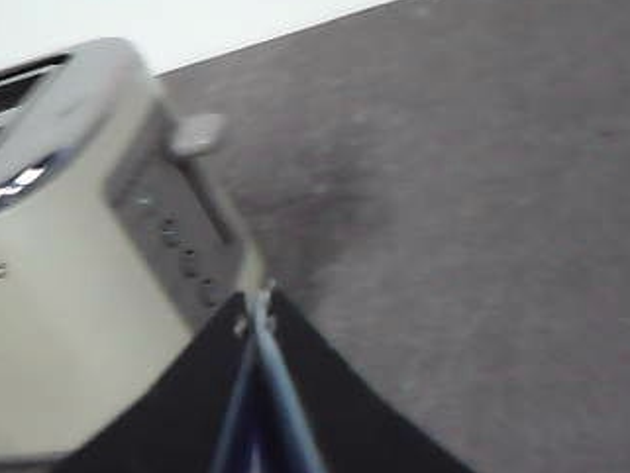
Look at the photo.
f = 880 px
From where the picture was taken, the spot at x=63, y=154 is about 38.0 cm away.
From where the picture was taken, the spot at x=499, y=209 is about 51.9 cm away.
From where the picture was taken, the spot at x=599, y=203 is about 48.9 cm away.
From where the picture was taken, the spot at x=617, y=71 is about 57.6 cm away.
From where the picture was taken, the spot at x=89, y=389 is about 43.4 cm away.
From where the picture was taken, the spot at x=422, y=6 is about 77.4 cm away.
